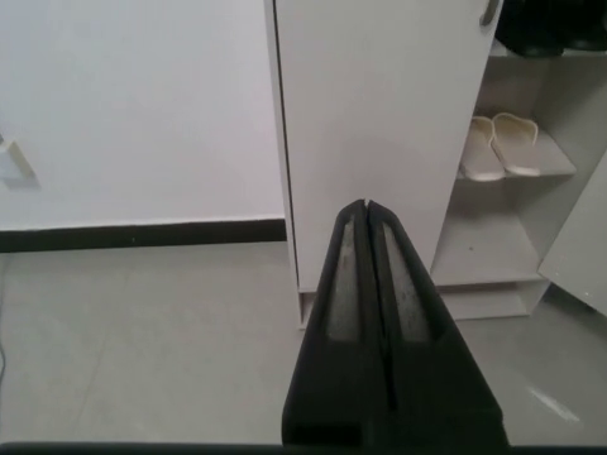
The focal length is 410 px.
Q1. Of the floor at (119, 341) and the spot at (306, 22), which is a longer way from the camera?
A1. The floor at (119, 341)

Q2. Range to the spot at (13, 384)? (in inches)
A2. 31.1 in

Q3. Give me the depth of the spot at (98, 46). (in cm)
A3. 68.1 cm

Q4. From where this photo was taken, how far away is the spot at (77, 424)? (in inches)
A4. 28.9 in

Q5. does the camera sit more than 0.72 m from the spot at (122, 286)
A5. Yes

